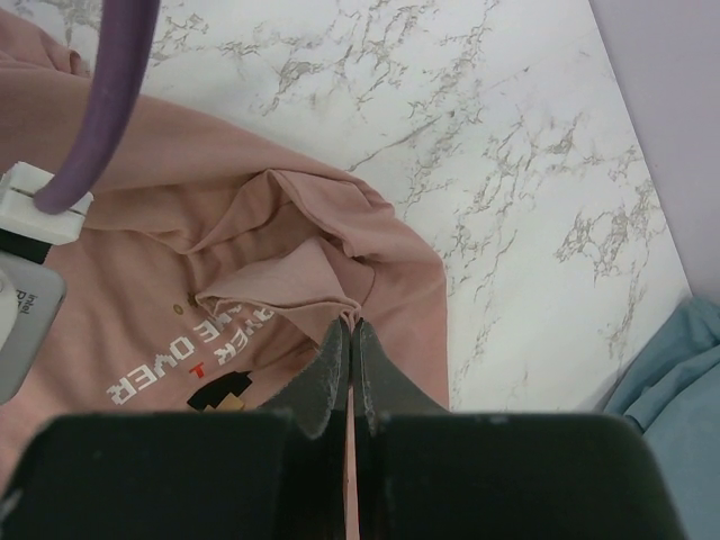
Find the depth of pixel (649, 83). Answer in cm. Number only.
37.5

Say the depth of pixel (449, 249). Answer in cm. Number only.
33.8

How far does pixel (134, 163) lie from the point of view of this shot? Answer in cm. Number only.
22.7

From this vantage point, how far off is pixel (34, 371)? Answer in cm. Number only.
24.3

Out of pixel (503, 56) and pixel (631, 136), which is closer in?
pixel (503, 56)

